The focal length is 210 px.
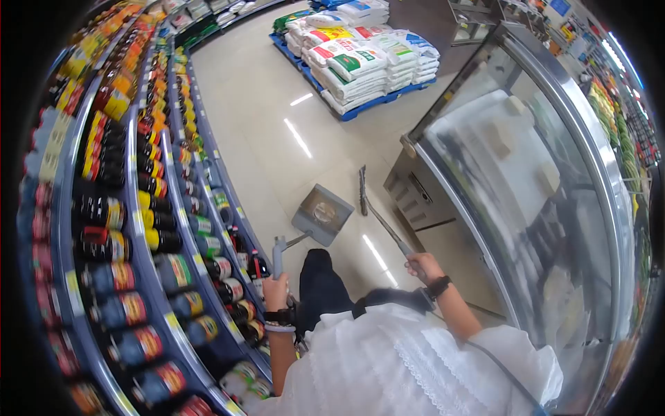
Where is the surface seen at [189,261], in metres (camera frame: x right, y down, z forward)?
(-0.605, 0.181, 0.666)

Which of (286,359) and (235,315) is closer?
(286,359)

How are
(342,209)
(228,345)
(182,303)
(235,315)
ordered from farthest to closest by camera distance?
(342,209), (235,315), (228,345), (182,303)

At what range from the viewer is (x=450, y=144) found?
0.659 meters

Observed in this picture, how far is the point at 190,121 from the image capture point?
1281 mm

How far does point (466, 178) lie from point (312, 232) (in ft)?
2.692

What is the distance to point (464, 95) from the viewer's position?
0.784m

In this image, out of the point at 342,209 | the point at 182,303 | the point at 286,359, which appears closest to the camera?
the point at 286,359

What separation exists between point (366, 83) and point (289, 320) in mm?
1467

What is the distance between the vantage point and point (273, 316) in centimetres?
40.5

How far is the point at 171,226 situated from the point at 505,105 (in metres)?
1.485

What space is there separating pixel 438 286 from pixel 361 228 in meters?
1.026

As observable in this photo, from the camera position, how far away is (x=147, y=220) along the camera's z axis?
527mm

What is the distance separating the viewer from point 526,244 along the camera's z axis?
61.2 centimetres

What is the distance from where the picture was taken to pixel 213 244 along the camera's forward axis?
914mm

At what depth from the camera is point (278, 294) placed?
43.6 centimetres

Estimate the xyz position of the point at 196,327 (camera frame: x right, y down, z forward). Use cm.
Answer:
(-49.5, 37.9, 51.8)

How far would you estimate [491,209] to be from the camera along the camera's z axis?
0.631 m

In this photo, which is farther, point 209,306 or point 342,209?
point 342,209

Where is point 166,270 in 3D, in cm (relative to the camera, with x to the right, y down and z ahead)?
(-60.5, 18.8, 52.2)

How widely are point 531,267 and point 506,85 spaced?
90.0cm

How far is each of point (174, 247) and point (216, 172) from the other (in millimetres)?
846
